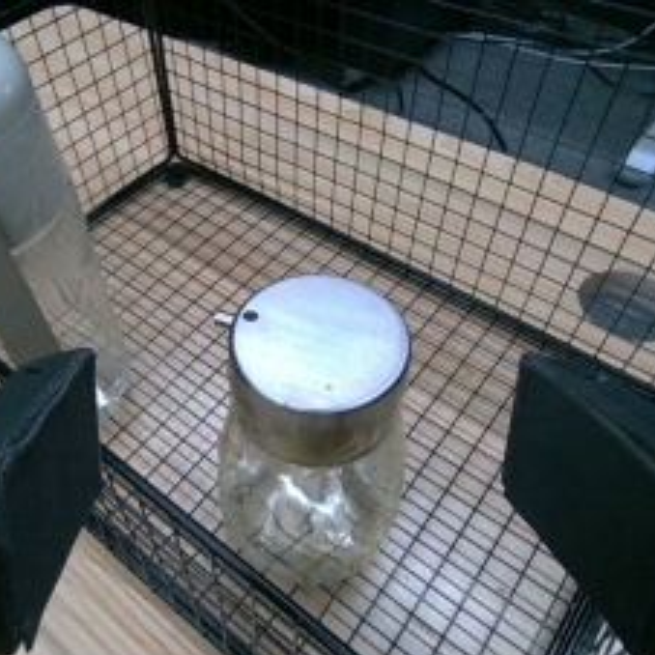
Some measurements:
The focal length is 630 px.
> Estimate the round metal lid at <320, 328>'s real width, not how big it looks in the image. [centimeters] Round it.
5 cm.
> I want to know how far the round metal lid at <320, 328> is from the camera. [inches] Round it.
7 in.
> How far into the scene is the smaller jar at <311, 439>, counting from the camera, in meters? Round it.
0.17 m.
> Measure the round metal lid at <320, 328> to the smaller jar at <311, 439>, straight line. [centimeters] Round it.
3 cm.
